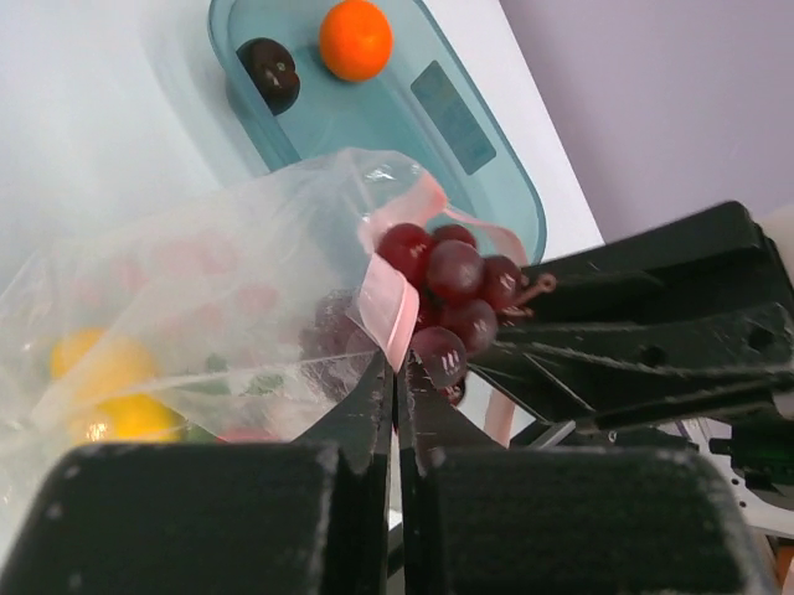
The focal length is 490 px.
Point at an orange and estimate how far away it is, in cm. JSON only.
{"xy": [356, 40], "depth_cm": 49.5}
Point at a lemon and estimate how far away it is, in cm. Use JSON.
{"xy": [119, 365], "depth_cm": 32.9}
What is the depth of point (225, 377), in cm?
32.2
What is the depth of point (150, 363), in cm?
33.0
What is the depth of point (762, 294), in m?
0.176
